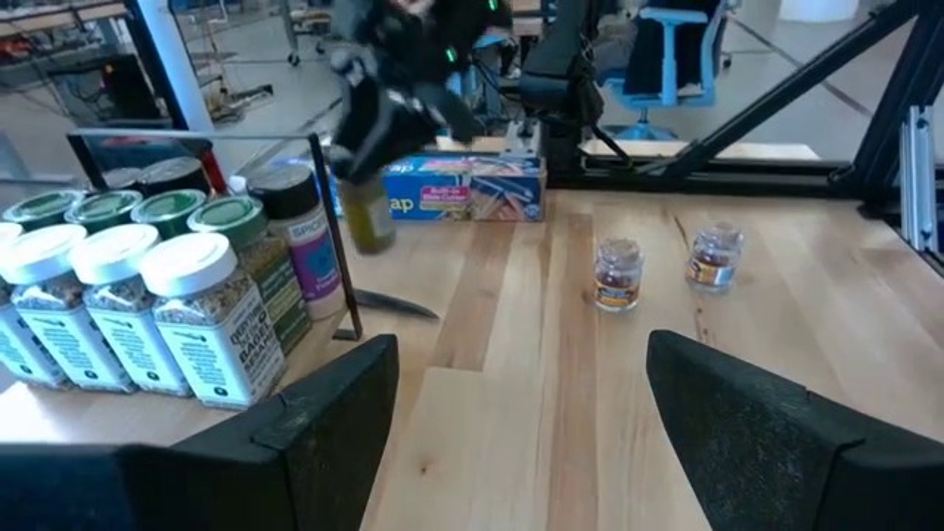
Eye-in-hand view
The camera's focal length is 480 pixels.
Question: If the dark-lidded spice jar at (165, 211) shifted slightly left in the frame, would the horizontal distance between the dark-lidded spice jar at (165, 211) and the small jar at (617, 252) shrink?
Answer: No.

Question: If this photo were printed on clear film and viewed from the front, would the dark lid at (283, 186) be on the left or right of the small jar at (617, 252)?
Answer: Left.

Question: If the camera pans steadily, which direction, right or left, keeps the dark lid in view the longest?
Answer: Left.

